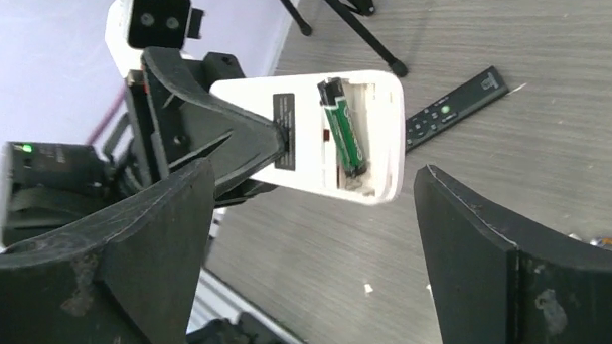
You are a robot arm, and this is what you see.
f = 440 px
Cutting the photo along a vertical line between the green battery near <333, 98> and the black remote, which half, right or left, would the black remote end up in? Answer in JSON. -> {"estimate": "right"}
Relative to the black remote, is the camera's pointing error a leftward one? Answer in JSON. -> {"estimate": "yes"}
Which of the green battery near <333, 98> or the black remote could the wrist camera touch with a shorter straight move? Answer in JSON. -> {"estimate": "the green battery"}
